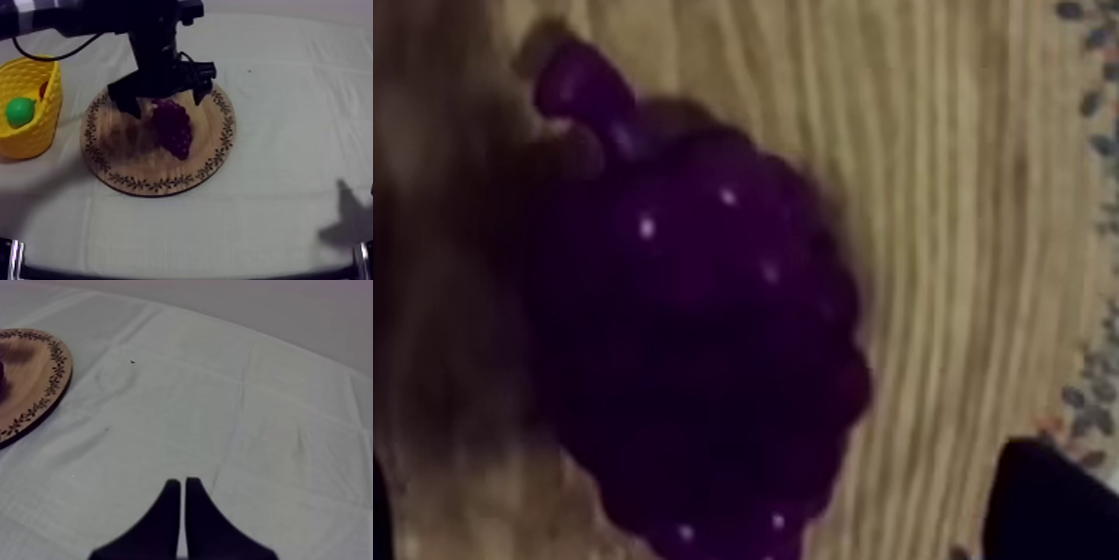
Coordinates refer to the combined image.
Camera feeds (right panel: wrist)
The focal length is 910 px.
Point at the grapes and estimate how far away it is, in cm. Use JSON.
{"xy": [694, 341], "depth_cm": 19.2}
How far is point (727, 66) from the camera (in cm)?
21.9
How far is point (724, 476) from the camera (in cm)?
19.9
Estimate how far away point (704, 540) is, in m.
0.205
